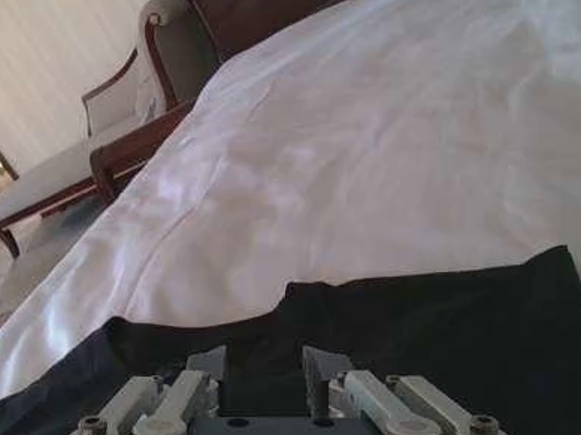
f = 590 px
Query: What's the camera-distance offset of the spot at pixel (72,66) beyond the spot at pixel (520,190)?
Result: 3.391 m
Query: Along the viewing direction, how far away is the black T-shirt at (469,349)?
Result: 0.289 m
Query: For the spot at pixel (166,178) and the spot at pixel (442,154), which is farther from the camera?
Result: the spot at pixel (166,178)
